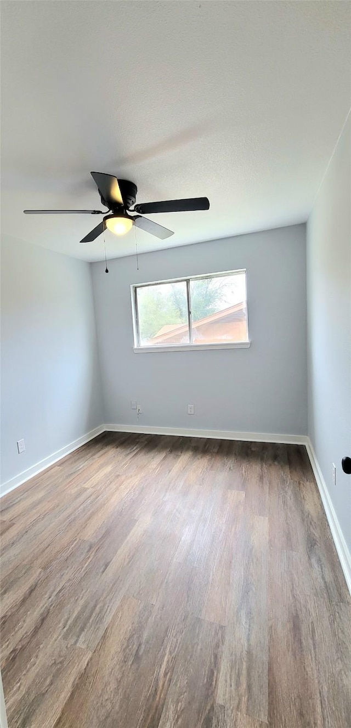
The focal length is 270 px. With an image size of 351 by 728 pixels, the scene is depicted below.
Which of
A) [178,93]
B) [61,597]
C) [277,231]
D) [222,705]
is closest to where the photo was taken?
[222,705]

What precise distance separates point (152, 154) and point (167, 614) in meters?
2.44

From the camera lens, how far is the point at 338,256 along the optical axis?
157 centimetres

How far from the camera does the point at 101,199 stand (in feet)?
5.99

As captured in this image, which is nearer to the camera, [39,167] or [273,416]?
[39,167]

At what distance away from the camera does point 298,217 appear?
2627 mm

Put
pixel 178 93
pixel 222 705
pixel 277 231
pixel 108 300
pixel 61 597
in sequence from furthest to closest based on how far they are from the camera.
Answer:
pixel 108 300, pixel 277 231, pixel 61 597, pixel 178 93, pixel 222 705

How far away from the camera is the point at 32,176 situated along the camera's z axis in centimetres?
167

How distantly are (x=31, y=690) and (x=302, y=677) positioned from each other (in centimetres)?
106

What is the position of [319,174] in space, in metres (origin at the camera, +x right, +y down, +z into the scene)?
(0.98, -1.29, 1.85)

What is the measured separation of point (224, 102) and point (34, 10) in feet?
2.52

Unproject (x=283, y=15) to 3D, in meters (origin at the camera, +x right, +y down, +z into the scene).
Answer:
(0.36, -1.14, 0.89)

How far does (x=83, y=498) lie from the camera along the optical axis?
2336 mm

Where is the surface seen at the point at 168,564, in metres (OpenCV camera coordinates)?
(-0.04, 1.19, 1.61)

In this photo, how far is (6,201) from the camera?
6.35 feet

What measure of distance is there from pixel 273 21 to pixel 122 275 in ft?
9.51

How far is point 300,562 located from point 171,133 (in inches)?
96.7

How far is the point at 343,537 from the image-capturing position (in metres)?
1.52

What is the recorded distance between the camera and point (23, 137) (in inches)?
53.2

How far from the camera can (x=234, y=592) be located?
1.41 metres

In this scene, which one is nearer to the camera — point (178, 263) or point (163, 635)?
point (163, 635)

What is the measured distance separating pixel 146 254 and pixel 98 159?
1.92 m
